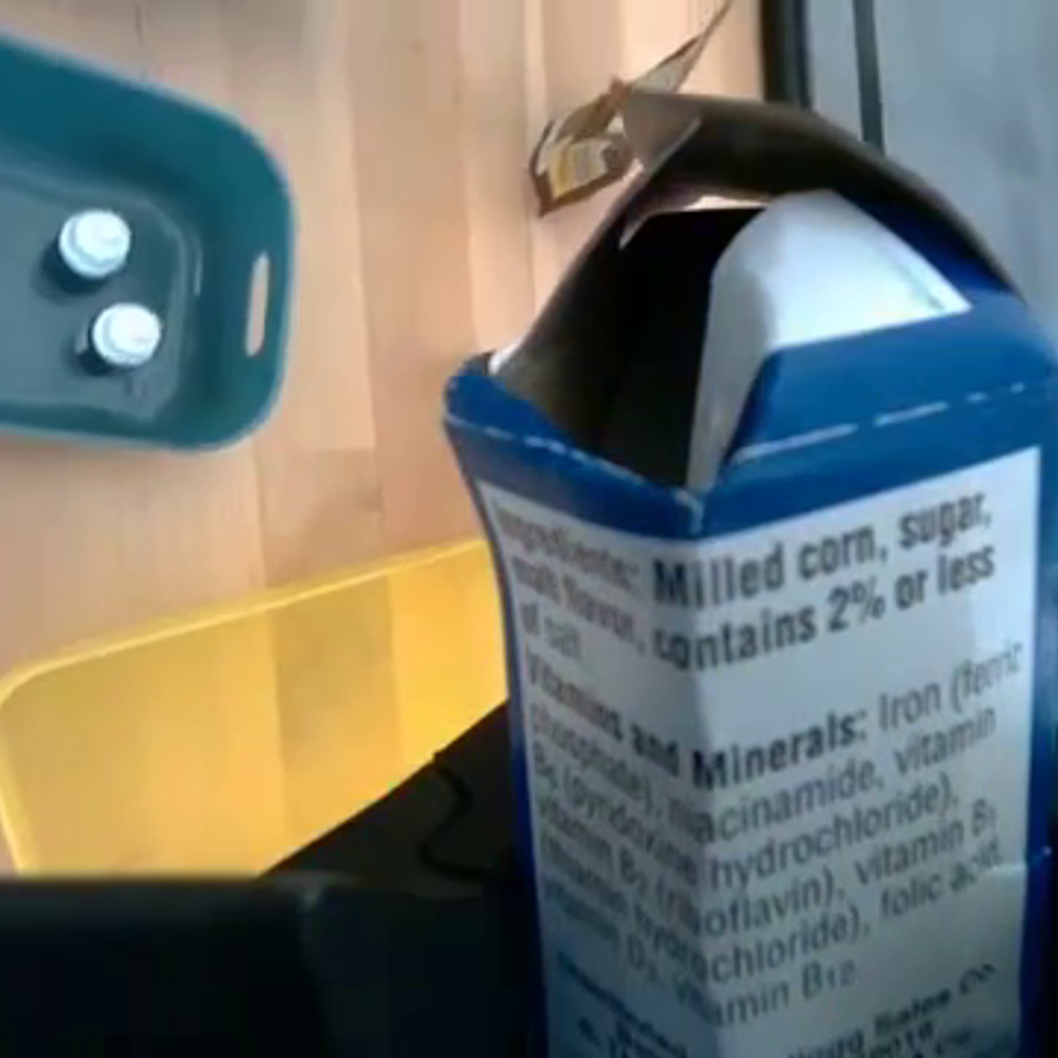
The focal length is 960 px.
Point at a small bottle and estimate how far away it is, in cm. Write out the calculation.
Pixel: (119, 348)
Edge pixels: (83, 337), (163, 337)
Span in pixels = 163 - 83 = 80 px
Real span ≈ 2.5 cm
Depth = focal length × real span / span in pixels = 960 × 2.5 / 80 = 30.0 cm
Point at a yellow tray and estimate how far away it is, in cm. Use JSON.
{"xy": [189, 745], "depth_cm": 33.4}
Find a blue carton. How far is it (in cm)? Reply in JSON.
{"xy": [759, 430], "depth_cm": 4.9}
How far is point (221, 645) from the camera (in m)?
0.342
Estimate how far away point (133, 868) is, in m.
0.323
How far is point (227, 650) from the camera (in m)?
0.343
